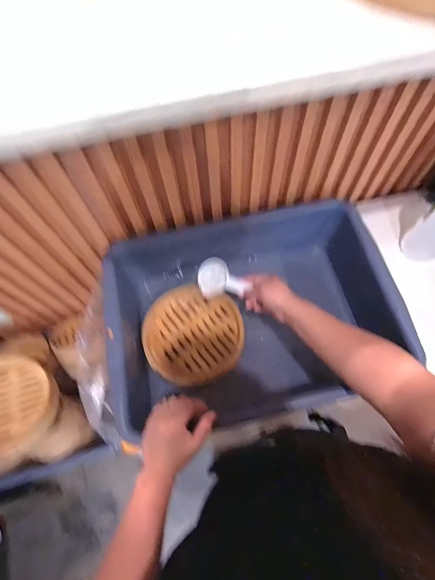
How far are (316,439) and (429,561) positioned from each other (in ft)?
0.51

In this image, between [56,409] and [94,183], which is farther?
[56,409]

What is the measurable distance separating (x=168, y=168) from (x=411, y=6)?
0.35m

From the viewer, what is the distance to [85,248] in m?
0.63

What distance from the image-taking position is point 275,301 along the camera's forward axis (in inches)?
19.24

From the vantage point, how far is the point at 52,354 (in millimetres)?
761

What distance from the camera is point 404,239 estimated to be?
618 millimetres

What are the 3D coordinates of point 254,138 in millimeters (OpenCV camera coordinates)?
(62, -246, 494)

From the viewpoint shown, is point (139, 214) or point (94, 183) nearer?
point (94, 183)

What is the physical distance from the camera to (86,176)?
0.48 m

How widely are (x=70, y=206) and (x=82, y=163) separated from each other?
9.5 centimetres

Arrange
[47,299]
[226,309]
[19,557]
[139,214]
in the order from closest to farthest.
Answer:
[139,214] < [226,309] < [47,299] < [19,557]

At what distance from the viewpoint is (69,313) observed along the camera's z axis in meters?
0.83

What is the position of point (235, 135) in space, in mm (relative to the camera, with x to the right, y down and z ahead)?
(30, -244, 483)

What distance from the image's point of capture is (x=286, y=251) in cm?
70.3

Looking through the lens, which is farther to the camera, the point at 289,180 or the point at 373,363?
the point at 289,180

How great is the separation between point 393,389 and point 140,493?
0.34 meters

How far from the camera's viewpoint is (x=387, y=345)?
0.38 meters

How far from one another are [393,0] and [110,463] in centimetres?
155.9

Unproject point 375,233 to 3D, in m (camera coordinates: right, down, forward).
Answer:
(0.360, -0.126, 0.660)

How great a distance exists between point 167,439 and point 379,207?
647 millimetres

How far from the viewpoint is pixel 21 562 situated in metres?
0.99

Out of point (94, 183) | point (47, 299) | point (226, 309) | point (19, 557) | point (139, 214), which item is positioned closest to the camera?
point (94, 183)
